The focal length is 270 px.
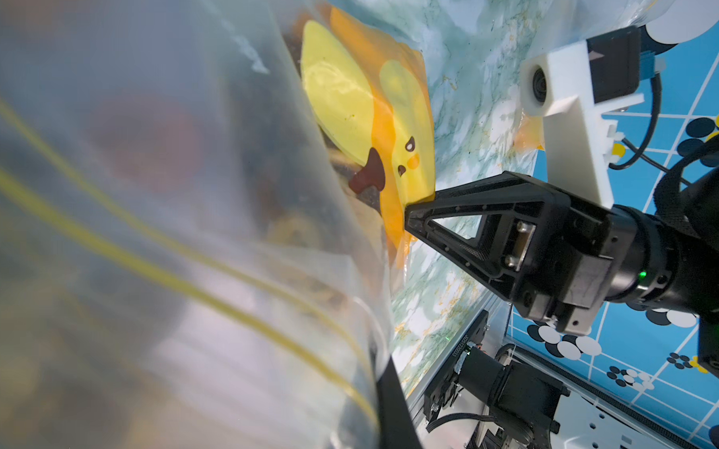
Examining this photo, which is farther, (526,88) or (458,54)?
(458,54)

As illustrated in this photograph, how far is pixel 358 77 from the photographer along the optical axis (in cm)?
11.2

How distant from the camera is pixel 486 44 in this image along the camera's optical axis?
0.784 feet

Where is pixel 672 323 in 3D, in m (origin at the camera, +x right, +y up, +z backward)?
(0.593, -0.177, -0.490)

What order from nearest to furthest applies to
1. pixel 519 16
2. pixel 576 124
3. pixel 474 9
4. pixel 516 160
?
1. pixel 576 124
2. pixel 474 9
3. pixel 519 16
4. pixel 516 160

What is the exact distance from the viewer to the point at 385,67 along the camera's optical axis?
0.410 feet

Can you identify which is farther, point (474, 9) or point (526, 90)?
point (474, 9)

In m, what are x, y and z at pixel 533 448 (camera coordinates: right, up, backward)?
(0.231, -0.278, -0.358)

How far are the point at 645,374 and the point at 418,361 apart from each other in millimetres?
577

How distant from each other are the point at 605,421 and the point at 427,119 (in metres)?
0.460

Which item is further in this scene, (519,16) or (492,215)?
(519,16)

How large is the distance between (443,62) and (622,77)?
11.2cm

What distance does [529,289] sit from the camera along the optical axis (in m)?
0.151

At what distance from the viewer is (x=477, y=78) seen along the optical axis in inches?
9.65

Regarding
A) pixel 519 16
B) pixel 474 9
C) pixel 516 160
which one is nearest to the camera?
pixel 474 9

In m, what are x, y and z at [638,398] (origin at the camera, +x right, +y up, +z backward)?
(0.613, -0.359, -0.579)

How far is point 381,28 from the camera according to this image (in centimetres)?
14.9

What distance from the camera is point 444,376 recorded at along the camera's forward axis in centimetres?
42.0

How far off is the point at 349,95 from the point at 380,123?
2.1 centimetres

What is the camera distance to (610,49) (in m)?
0.122

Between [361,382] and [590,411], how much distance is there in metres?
0.468

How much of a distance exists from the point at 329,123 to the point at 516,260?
126mm

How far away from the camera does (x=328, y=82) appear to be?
106 mm
